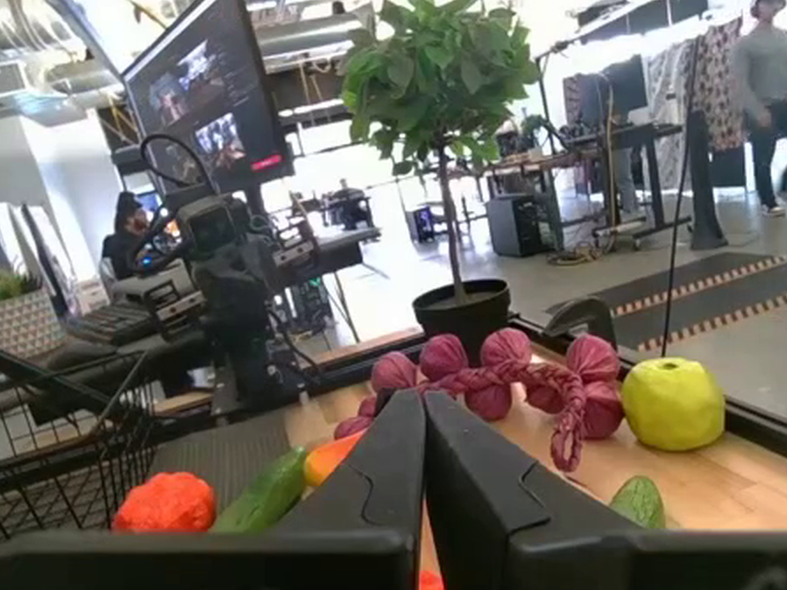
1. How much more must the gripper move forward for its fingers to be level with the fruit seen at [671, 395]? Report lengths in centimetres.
29.3 centimetres.
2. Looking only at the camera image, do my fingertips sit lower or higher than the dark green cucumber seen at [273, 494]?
Higher.
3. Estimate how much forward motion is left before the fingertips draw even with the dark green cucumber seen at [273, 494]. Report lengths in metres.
0.303 metres.
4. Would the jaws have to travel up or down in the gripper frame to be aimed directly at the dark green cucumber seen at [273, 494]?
Down.
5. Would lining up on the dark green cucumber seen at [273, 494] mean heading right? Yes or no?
No.
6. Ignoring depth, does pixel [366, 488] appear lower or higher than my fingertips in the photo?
Lower.
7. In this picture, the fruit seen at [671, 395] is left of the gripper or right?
Right.
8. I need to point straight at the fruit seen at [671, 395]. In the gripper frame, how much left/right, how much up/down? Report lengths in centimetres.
22.0 centimetres to the right / 15.6 centimetres down.
